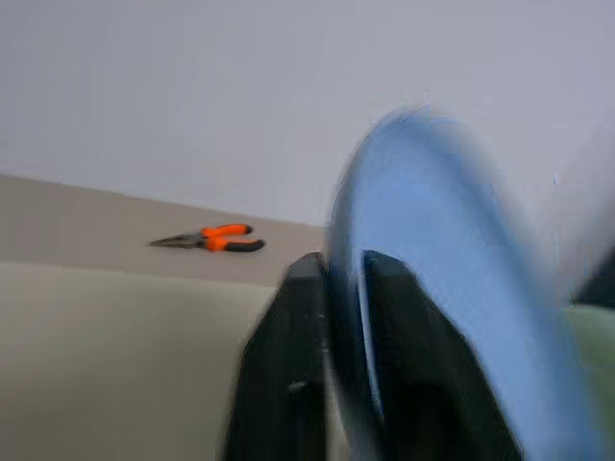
What's the camera's distance to the spot at column 387, row 295, in cm? Answer in JSON. -> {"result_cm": 7.4}
What's the camera's distance to the spot at column 420, row 234, in cm? Answer in JSON. -> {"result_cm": 16.9}
What's the camera's distance to the spot at column 352, row 249, in cm? Answer in JSON. -> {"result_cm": 8.6}
